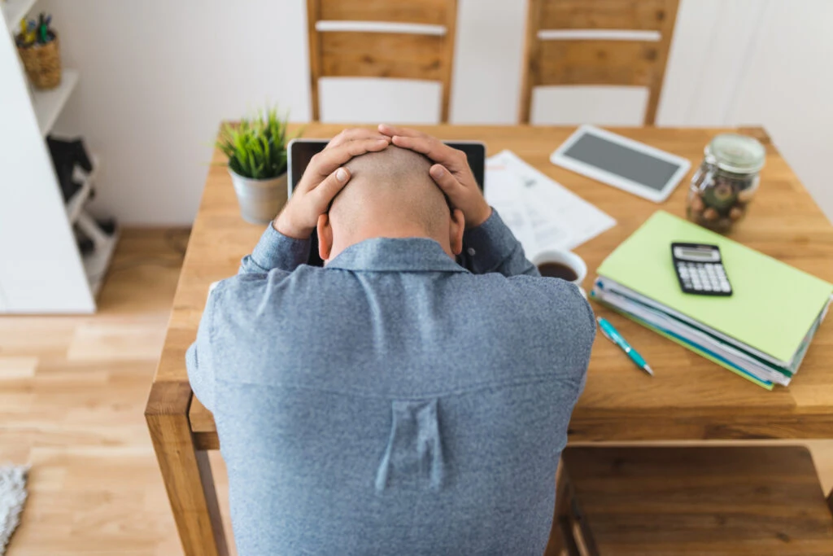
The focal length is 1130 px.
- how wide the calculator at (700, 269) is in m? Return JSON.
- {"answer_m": 0.08}
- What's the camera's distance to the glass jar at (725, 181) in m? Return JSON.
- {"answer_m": 1.69}
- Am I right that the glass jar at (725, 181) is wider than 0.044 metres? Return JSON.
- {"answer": true}
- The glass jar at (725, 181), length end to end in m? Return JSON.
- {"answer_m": 0.15}
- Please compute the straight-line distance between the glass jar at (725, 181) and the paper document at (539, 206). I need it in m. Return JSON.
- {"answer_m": 0.29}
